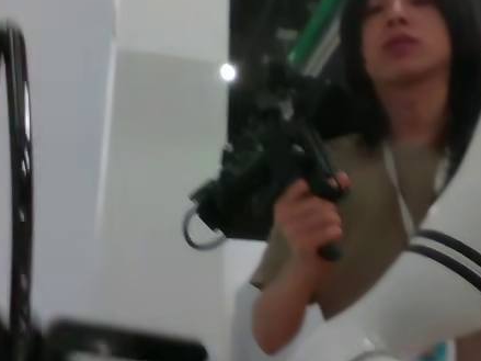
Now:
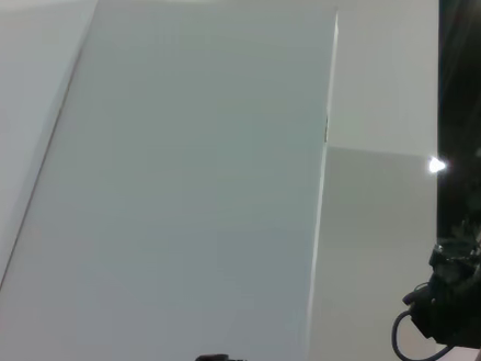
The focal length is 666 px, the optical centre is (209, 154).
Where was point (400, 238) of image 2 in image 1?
[191, 141]
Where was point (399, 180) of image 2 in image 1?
[191, 84]
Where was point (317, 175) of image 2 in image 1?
[103, 75]
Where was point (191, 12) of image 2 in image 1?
out of view
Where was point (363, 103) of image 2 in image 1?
[156, 5]
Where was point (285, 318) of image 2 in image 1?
[69, 228]
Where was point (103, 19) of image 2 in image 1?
out of view
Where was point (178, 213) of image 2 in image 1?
out of view
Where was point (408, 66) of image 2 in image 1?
out of view
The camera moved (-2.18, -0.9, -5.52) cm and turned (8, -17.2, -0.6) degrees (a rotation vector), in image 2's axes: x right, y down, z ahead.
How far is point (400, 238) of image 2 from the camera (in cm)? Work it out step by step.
In image 1: (191, 141)
Lens distortion: small
Corrected for the turn = (191, 141) rotated by (-8, 17.2, 0.6) degrees = (396, 237)
Parallax in x = 396 − 400 = -4 px, too small to triangulate
Depth ≈ 185.6 cm
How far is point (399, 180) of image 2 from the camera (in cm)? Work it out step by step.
In image 1: (191, 84)
Lens distortion: small
Corrected for the turn = (191, 84) rotated by (-8, 17.2, 0.6) degrees = (396, 178)
Parallax in x = 396 − 399 = -3 px, too small to triangulate
Depth ≈ 194.4 cm
